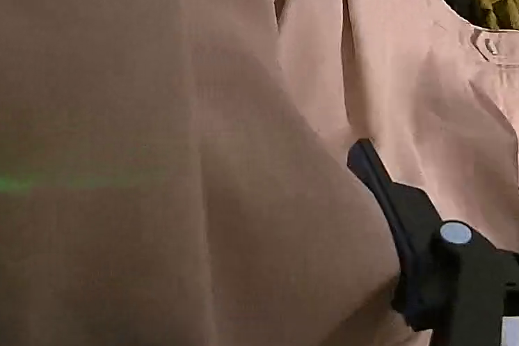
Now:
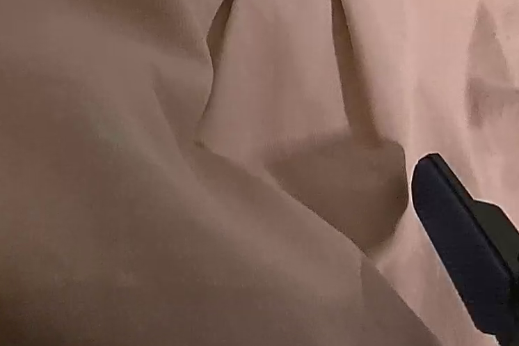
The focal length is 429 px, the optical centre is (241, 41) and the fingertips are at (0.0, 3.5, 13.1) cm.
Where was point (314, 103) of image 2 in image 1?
[328, 92]
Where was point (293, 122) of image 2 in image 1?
[316, 102]
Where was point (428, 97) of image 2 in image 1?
[394, 111]
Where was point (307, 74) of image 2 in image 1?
[325, 69]
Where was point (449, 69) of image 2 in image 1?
[407, 93]
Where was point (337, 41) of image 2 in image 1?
[344, 51]
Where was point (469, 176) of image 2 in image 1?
[416, 176]
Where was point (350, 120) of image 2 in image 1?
[348, 114]
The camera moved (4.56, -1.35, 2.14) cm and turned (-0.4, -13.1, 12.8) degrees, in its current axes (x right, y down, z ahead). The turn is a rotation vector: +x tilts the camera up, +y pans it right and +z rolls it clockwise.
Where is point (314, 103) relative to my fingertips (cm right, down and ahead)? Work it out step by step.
Same point in image 1: (328, 92)
Lens distortion: small
Without the rotation = (328, 92) rotated by (0.4, 13.1, -12.8) degrees = (446, 59)
Shift in x = 446 − 314 = 132 px
Pixels from centre = 446 − 241 = 205 px
Depth = (focal length × move right − pixels from centre × move ahead) / shift = (429 × 4.56 − 205 × 2.14) / 132 = (1956.24 − 438.7) / 132 = 1517.54 / 132 = 11.5 cm
Right of the camera = (x − centre x) × depth / focal length = (314 − 241) × 11.5 / 429 = 2.0 cm
Down from the camera = (y − centre y) × depth / focal length = (103 − 41) × 11.5 / 429 = 1.7 cm
Offset = (right, down, depth) − fingertips = (2.0, 1.7, 11.5) − (0.0, 3.5, 13.1) = (2.0, -1.8, -1.6) cm
If I closed now, would that point be between the fingertips? no
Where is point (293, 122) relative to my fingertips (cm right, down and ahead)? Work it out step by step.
Same point in image 1: (316, 102)
Lens distortion: small
Without the rotation = (316, 102) rotated by (0.4, 13.1, -12.8) degrees = (435, 72)
Shift in x = 435 − 293 = 142 px
Pixels from centre = 435 − 241 = 194 px
Depth = (focal length × move right − pixels from centre × move ahead) / shift = (429 × 4.56 − 194 × 2.14) / 142 = (1956.24 − 415.16) / 142 = 1541.08 / 142 = 10.9 cm
Right of the camera = (x − centre x) × depth / focal length = (293 − 241) × 10.9 / 429 = 1.3 cm
Down from the camera = (y − centre y) × depth / focal length = (122 − 41) × 10.9 / 429 = 2.1 cm
Offset = (right, down, depth) − fingertips = (1.3, 2.1, 10.9) − (0.0, 3.5, 13.1) = (1.3, -1.4, -2.2) cm
If I closed now, would that point be between the fingertips? no
